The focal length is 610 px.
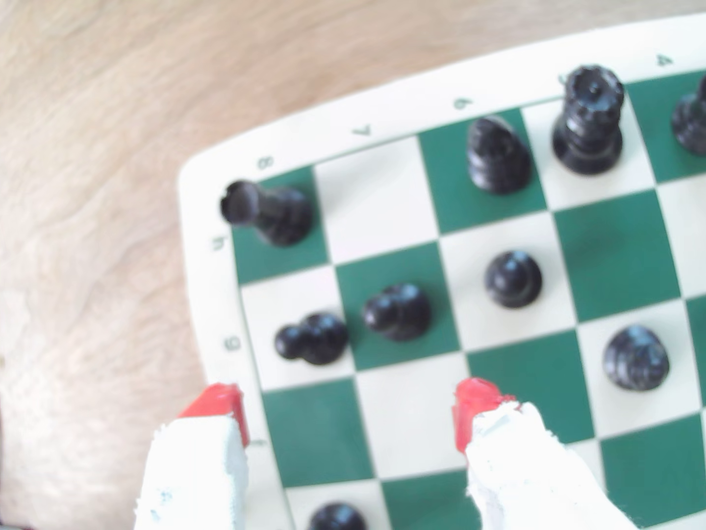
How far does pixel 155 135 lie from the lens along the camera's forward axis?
241mm

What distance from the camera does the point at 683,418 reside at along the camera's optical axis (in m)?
0.166

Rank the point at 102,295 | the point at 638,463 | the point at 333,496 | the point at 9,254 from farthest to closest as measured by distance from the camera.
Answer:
the point at 9,254
the point at 102,295
the point at 333,496
the point at 638,463

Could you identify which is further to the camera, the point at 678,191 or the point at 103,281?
the point at 103,281

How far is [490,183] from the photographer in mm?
187

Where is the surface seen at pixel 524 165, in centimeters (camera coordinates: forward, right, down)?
(18.3, 5.3, -3.2)

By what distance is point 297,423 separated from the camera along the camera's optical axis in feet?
0.681

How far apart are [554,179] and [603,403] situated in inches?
2.94

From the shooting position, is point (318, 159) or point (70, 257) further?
point (70, 257)

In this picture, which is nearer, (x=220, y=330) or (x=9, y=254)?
(x=220, y=330)

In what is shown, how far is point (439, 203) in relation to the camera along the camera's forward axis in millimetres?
199

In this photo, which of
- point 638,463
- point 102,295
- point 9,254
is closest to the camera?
point 638,463

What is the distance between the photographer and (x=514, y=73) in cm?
19.5

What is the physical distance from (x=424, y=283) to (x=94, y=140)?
169mm

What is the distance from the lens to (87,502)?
0.240m

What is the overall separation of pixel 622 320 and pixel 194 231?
0.520ft

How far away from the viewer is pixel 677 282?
0.171 metres

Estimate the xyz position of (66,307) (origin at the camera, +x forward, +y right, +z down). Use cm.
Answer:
(25.0, -13.4, 1.9)

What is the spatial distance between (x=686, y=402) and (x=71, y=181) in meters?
0.273

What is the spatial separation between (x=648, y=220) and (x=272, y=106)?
0.467 ft

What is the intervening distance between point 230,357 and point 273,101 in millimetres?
98

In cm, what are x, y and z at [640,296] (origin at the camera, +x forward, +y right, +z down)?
(17.5, 9.1, 1.0)

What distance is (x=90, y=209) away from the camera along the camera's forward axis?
0.250 meters
